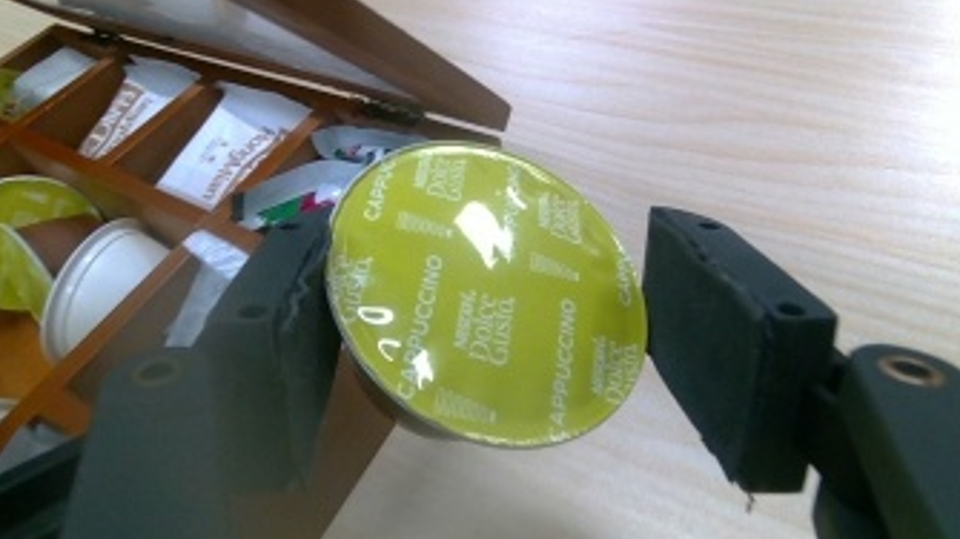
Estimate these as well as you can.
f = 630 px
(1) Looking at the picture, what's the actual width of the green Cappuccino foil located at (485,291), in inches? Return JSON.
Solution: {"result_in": 1.8}
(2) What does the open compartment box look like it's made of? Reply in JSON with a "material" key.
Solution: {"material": "wood"}
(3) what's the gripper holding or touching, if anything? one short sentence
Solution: It's holding a Nescafé Dolce Gusto cappuccino pod.
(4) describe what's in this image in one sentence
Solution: A black two-finger gripper holds a round coffee pod with a shiny green lid above a light wood-grain surface, next to an open brown compartment box containing sachets and more pods.
